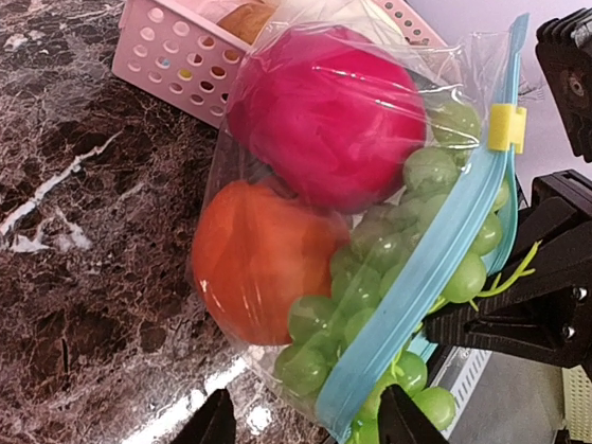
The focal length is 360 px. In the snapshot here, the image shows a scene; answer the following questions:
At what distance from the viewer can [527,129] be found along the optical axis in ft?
1.888

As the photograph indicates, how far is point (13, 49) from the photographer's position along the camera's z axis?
0.522 ft

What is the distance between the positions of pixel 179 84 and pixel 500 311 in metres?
0.207

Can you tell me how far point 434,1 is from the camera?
0.580 m

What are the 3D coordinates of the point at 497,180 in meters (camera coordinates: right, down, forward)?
(0.059, -0.012, 0.094)

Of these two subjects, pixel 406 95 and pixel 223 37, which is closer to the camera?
pixel 406 95

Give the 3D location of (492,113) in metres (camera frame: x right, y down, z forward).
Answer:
(0.059, -0.032, 0.094)

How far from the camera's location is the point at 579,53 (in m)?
0.079

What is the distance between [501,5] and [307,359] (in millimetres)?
687

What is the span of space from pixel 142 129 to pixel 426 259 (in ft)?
0.600

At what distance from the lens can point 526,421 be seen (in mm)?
422

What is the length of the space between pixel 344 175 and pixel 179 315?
0.129m

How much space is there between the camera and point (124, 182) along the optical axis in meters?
0.191

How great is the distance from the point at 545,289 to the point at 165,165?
0.676ft

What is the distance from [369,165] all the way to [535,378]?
0.580m

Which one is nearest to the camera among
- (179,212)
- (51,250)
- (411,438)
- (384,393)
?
(411,438)

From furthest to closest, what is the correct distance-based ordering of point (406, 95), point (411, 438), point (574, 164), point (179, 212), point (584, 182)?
point (574, 164), point (179, 212), point (584, 182), point (406, 95), point (411, 438)

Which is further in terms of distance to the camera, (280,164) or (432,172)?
(280,164)

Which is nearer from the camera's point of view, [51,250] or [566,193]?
[566,193]

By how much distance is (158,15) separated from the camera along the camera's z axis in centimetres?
15.0

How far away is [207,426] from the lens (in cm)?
7.2

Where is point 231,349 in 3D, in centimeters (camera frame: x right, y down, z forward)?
(-3.8, 7.5, 20.5)

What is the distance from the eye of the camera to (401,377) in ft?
0.380
